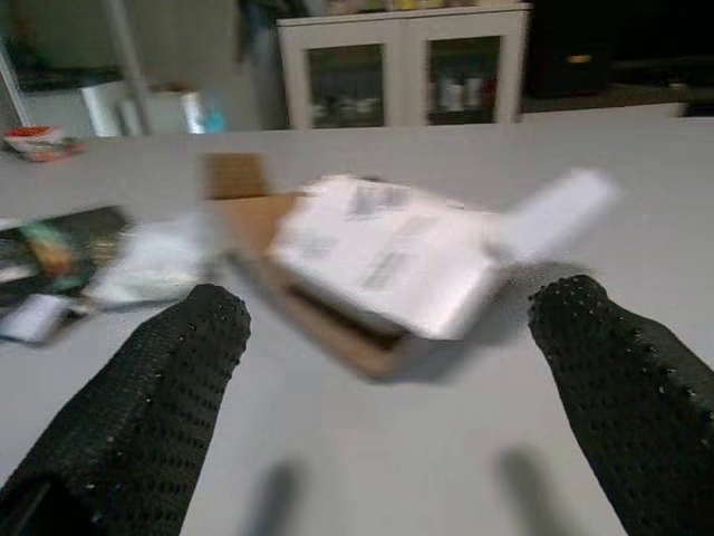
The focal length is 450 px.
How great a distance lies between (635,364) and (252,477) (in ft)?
0.399

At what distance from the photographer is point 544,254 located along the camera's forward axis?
17.8 centimetres

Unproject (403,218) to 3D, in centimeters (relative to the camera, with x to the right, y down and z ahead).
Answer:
(2.3, -2.2, 21.2)

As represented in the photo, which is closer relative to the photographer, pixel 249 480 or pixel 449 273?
pixel 249 480

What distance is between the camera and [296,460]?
15.1cm

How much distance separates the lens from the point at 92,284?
252 millimetres

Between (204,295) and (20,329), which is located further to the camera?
(20,329)

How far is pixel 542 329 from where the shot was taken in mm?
98

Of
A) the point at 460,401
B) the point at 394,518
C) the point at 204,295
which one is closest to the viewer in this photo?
the point at 204,295

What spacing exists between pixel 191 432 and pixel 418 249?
0.136 m

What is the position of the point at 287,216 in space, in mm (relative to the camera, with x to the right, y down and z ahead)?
(-43, -31, 289)

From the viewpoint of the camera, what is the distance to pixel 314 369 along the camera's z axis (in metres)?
0.193

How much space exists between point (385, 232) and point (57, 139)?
0.631 meters

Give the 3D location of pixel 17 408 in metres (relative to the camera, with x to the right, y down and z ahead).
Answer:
(-0.138, 0.059, 0.184)

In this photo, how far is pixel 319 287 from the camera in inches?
7.95

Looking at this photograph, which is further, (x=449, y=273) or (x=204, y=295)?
(x=449, y=273)

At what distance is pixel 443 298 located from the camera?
17.3 cm

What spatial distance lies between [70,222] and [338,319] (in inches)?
6.68

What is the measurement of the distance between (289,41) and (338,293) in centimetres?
116.9

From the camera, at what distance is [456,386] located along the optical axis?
0.176 meters

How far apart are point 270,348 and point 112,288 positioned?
10.1 cm

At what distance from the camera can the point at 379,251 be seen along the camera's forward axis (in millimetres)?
200

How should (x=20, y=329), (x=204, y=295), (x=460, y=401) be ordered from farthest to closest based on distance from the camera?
(x=20, y=329) → (x=460, y=401) → (x=204, y=295)
